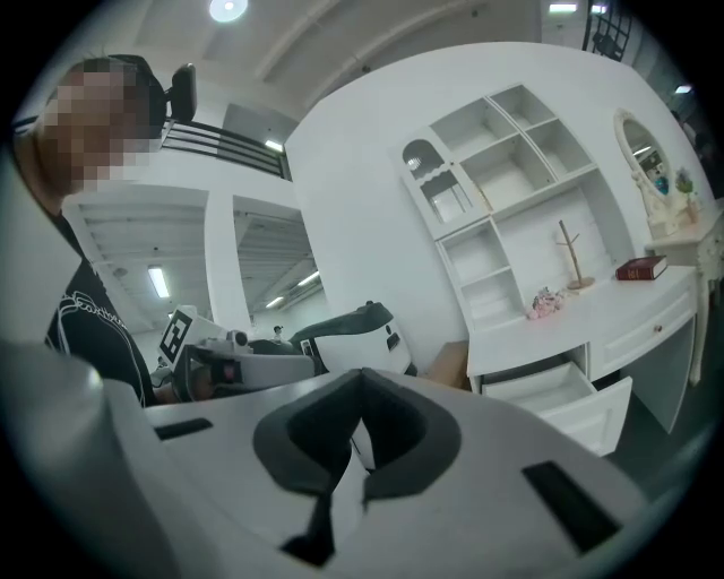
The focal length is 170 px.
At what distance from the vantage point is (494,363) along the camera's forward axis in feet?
1.424

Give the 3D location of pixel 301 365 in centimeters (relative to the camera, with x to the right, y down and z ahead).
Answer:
(-5.5, 7.1, 14.3)

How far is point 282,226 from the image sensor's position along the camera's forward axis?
7.638ft

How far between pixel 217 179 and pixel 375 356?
1.915 meters

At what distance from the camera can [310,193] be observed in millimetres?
1694

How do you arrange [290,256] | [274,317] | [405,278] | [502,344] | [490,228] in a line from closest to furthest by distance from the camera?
1. [502,344]
2. [490,228]
3. [405,278]
4. [290,256]
5. [274,317]

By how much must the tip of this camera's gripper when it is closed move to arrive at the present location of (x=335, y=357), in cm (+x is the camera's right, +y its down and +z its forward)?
(-12.0, 28.1, 67.5)

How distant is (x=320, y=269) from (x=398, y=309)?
0.904 m

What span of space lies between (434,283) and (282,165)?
8.305 ft

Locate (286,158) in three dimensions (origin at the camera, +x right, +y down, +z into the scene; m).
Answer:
(-1.118, -1.931, 2.064)

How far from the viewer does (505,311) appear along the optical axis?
0.798 metres

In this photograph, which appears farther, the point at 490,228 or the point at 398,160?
the point at 398,160

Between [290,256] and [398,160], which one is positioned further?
[290,256]

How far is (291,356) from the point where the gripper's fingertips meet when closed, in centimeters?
6.9

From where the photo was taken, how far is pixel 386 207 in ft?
3.915

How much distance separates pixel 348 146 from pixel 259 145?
5.087ft

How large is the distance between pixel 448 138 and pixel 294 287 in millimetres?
4878

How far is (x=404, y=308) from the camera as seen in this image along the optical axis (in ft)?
3.948

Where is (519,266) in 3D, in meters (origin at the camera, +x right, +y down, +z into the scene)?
(0.893, -0.125, 0.759)

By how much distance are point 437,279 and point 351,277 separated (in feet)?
2.353

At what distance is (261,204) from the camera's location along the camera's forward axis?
150.1cm

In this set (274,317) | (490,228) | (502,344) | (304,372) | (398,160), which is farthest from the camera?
(274,317)

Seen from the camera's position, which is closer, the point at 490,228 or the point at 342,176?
the point at 490,228

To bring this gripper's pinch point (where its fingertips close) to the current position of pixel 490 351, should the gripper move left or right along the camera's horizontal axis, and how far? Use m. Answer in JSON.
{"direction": "right", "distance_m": 0.475}

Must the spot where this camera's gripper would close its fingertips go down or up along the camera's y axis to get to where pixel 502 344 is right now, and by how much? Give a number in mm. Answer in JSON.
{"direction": "down", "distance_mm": 156}

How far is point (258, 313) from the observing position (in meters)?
5.943

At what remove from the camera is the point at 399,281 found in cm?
120.1
